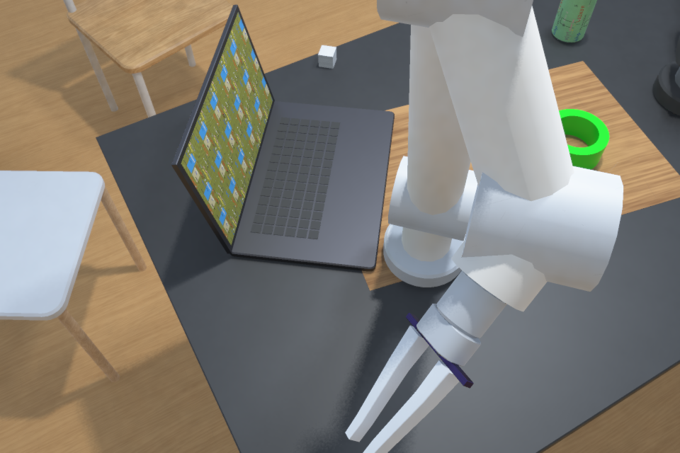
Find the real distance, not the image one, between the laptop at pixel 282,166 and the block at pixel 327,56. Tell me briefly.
28.4 cm
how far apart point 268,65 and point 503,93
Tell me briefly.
About 227.6 cm apart.
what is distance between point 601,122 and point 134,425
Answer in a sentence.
It comes to 143.7 cm.
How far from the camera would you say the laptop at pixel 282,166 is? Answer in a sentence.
The camera is 109.5 cm from the laptop at pixel 282,166.
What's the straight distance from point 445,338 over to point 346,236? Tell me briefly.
~49.0 cm
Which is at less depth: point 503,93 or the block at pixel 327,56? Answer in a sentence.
The nearer one is point 503,93.
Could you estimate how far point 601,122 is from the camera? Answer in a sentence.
The depth is 109.6 cm.
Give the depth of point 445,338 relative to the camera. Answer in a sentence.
Point 445,338 sits about 53.3 cm away.
